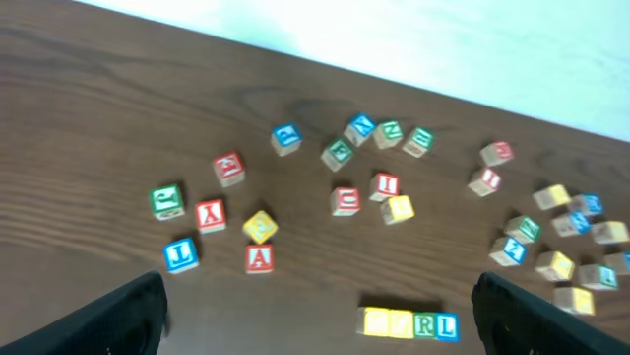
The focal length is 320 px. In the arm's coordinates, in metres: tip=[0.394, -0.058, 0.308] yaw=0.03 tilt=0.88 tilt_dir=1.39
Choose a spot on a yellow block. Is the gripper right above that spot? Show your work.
Yellow block: pixel (259, 227)
Going straight down, the gripper lands at: (251, 306)
Error right in the image ≈ 0.001 m
Error up in the image ≈ 0.088 m
Image right, in the arm's axes = (cos(yaw), sin(yaw)) = (cos(0.03), sin(0.03)) = (1.000, 0.030)
Image up, in the arm's axes = (-sin(yaw), cos(yaw)) = (-0.030, 1.000)
Move = error right × image right + error up × image up = 0.001 × (1.000, 0.030) + 0.088 × (-0.030, 1.000) = (-0.002, 0.088) m
New position = tip + move = (0.394, -0.058) + (-0.002, 0.088) = (0.392, 0.030) m
Distance to move = √((-0.002)² + 0.088²) = 0.088 m
Lined up (within 0.02 m)? 0.088 ≥ 0.02, so no
